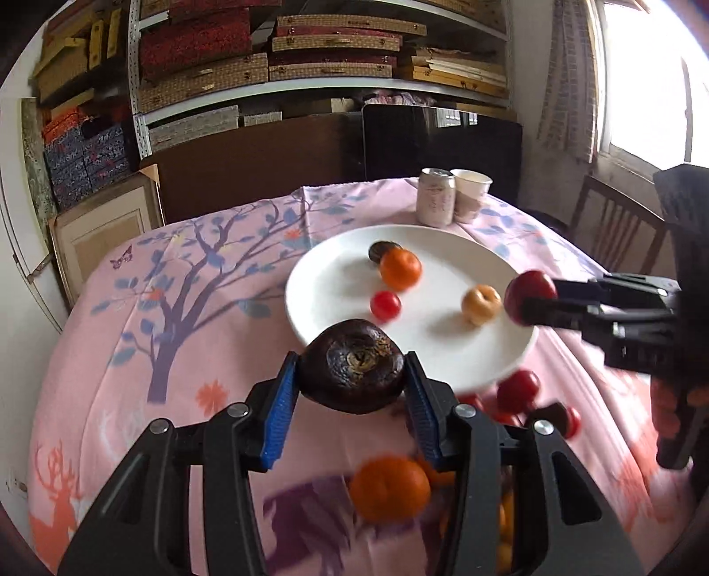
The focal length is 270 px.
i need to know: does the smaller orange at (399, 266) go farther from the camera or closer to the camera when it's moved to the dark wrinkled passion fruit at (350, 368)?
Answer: closer
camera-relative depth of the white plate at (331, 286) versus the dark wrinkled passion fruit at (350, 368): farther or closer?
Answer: farther
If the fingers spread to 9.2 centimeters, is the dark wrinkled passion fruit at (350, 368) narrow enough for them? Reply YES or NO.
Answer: YES
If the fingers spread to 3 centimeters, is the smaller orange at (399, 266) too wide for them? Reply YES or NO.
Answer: YES
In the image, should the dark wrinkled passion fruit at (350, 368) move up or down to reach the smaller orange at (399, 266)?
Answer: up
